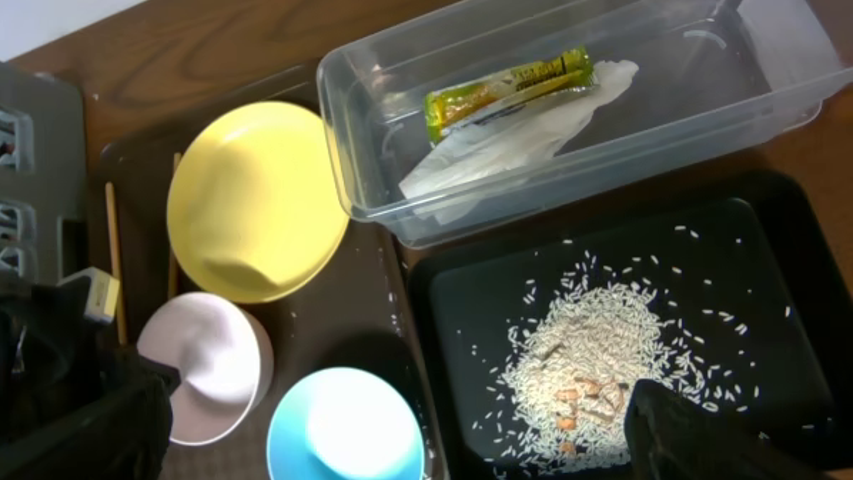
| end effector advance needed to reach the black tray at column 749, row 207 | 0.247 m. |
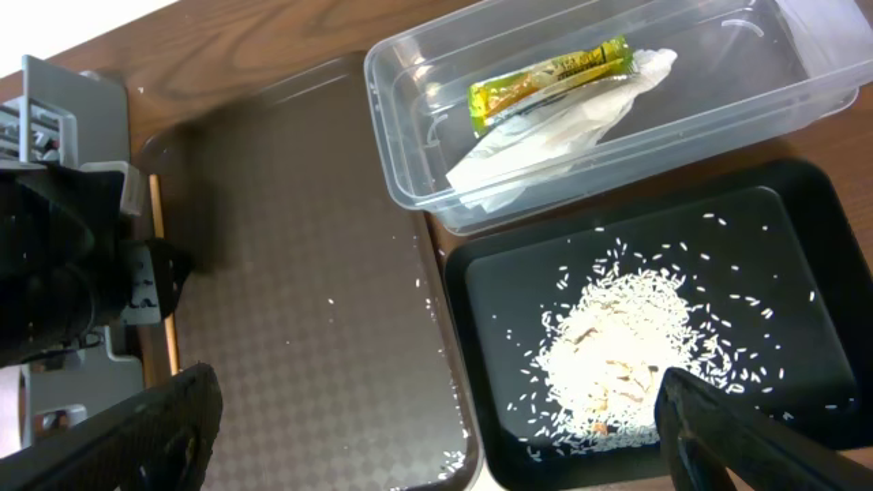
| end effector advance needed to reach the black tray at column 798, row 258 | 0.217 m. |
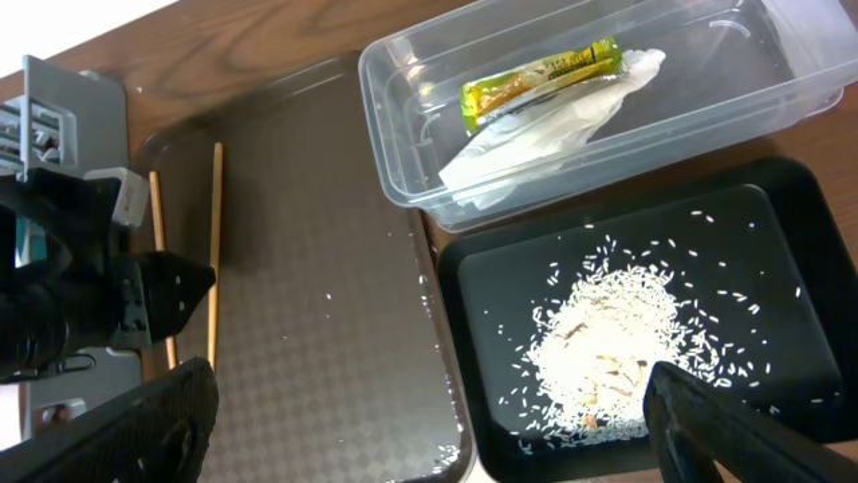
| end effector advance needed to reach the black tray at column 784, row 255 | 0.217 m. |
